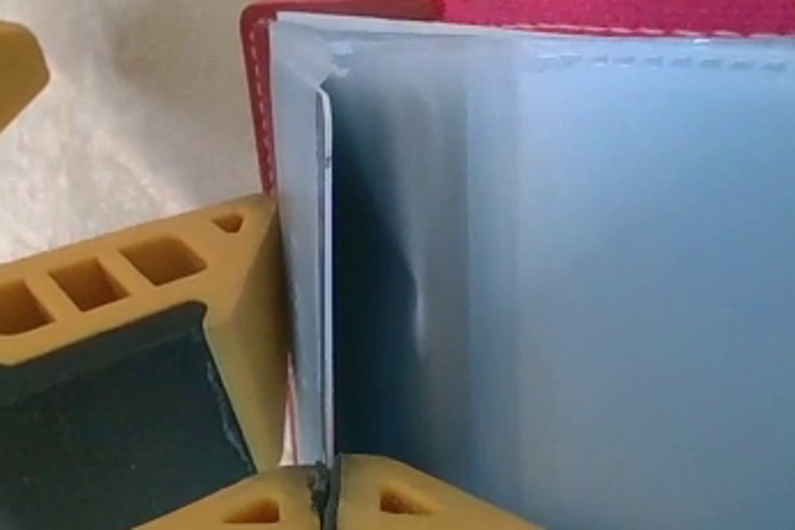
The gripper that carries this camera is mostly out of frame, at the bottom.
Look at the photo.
[INFO] the red cover at pixel (634,12) approach-axis distance ahead of gripper (m): 0.016
[INFO] horizontal and vertical end effector correction for the red cover at pixel (634,12) (m): 0.028 to the right, 0.048 up
